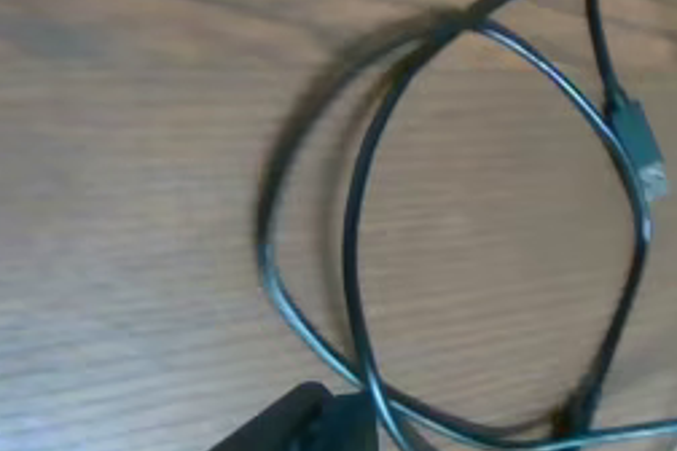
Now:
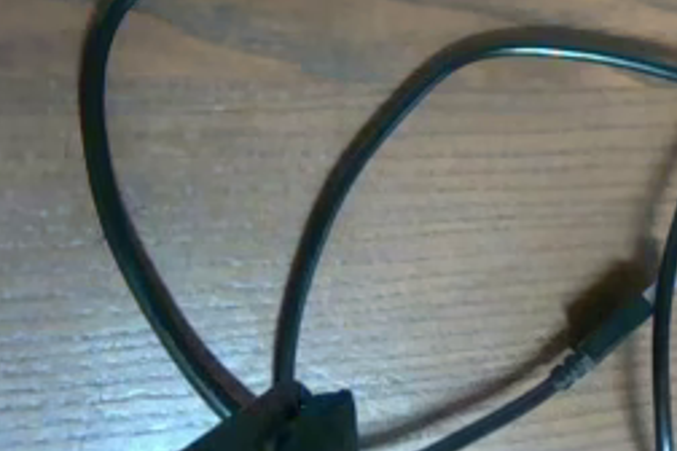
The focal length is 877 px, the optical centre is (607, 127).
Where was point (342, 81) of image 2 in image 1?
[58, 57]
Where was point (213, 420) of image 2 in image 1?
out of view
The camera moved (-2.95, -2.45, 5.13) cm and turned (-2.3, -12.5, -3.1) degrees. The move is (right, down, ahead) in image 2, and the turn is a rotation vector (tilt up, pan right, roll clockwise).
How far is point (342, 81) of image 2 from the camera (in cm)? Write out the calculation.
Match in image 1: (58, 57)
Lens distortion: too large to triangulate
Depth by eye ≈ 20.4 cm
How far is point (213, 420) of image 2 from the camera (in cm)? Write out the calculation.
Match in image 1: out of view, so can't triangulate
Depth by eye ≈ 19.0 cm
